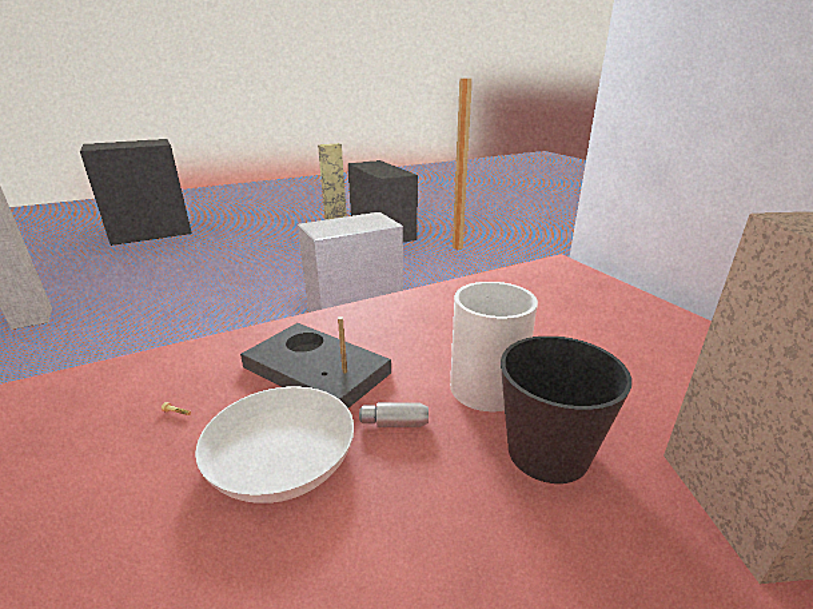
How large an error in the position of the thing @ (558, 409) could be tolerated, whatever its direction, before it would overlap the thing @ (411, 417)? roughly 2.4 inches
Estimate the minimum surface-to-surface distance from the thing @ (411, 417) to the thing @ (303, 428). roughly 0.4 inches
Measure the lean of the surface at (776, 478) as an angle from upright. roughly 0°
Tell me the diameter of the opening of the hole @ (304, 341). roughly 1.4 inches
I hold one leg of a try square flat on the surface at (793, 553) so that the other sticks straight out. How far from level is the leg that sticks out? roughly 0°
